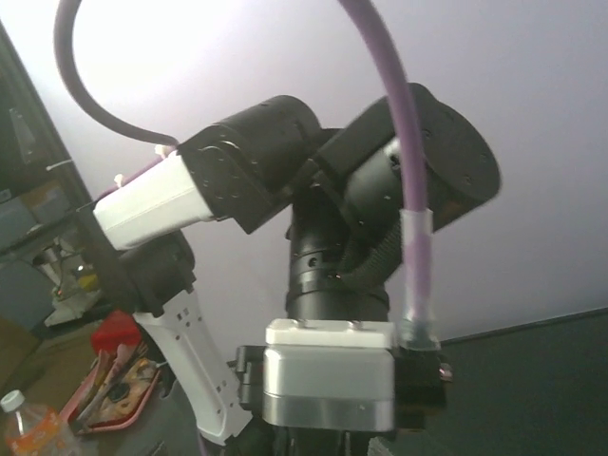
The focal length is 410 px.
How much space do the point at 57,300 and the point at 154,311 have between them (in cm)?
115.9

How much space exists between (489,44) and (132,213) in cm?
57.7

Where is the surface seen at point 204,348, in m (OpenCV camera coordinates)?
(-0.118, 0.143, 0.479)

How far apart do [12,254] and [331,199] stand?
876 millimetres

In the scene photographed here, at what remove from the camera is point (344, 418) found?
0.13 metres

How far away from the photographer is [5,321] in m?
2.57

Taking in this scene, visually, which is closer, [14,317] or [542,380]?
[542,380]

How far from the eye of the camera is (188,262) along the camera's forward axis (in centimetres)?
46.0

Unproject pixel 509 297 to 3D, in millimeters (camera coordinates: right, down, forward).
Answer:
(376, 129, 797)

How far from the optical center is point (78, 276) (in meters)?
1.38

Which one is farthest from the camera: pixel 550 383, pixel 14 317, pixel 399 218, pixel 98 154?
pixel 14 317

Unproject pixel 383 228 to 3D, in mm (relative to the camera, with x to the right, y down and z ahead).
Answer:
(37, 0, 202)

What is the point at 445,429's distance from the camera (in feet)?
1.97

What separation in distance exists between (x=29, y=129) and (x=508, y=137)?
827 mm

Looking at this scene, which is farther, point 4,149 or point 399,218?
point 4,149

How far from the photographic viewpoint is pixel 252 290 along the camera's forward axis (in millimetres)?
824

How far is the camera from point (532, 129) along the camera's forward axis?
0.68 m

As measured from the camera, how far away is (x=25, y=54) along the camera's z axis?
26.12 inches

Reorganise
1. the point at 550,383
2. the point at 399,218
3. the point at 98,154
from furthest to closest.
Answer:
the point at 98,154
the point at 550,383
the point at 399,218

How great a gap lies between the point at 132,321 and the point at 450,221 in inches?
38.68

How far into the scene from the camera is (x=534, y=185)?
71.6 cm

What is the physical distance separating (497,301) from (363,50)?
0.51m

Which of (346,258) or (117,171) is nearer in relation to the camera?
(346,258)
